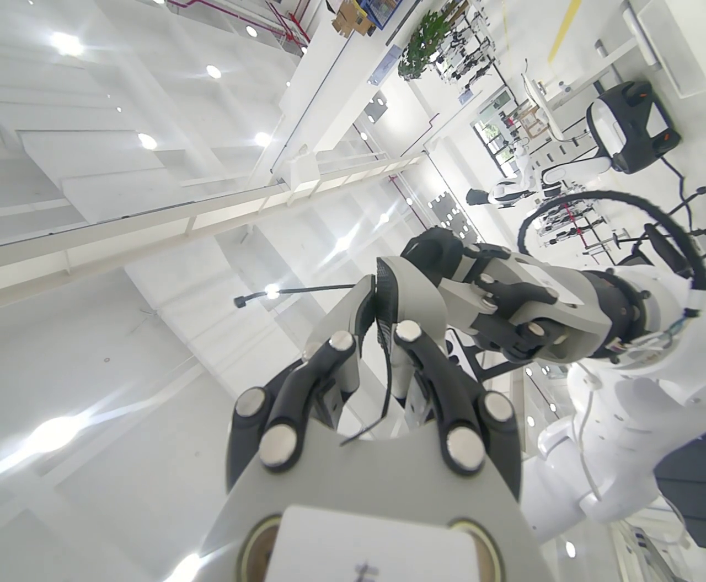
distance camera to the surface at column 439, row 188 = 915.9 centimetres
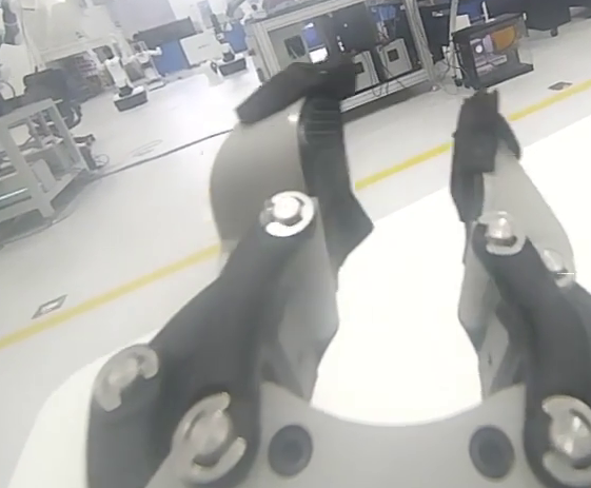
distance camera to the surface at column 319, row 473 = 7.1 centimetres
